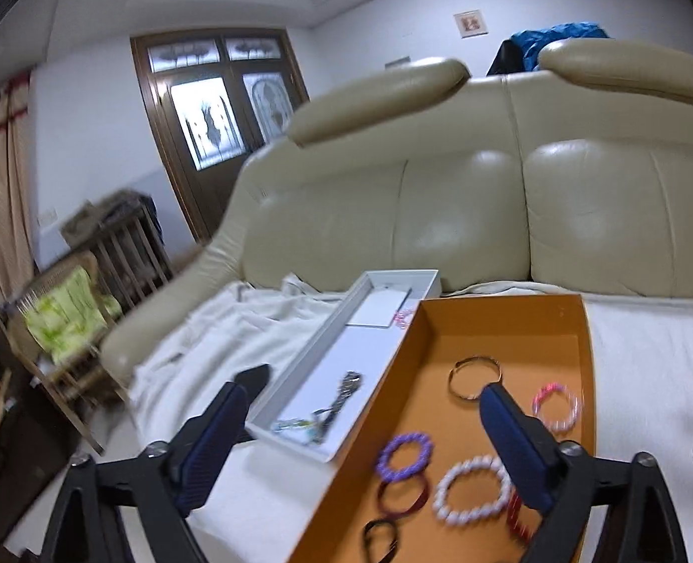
[request] Depth estimate for the spot at pixel (175, 101), please. Give it in cm.
[reply] 228.4
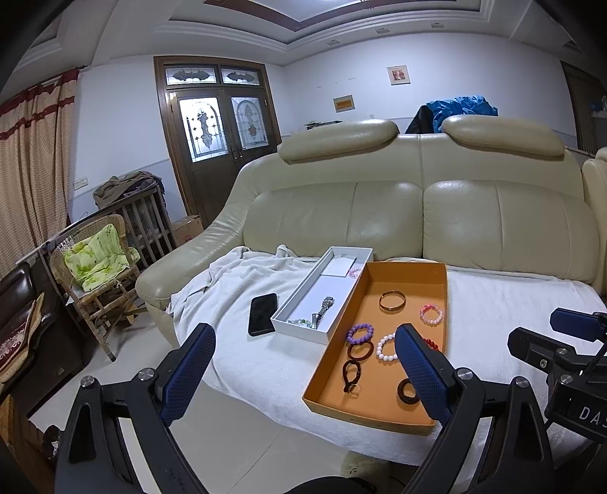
[request] Depth estimate for the spot at pixel (302, 381), please. Give it in cm.
[reply] 39.2
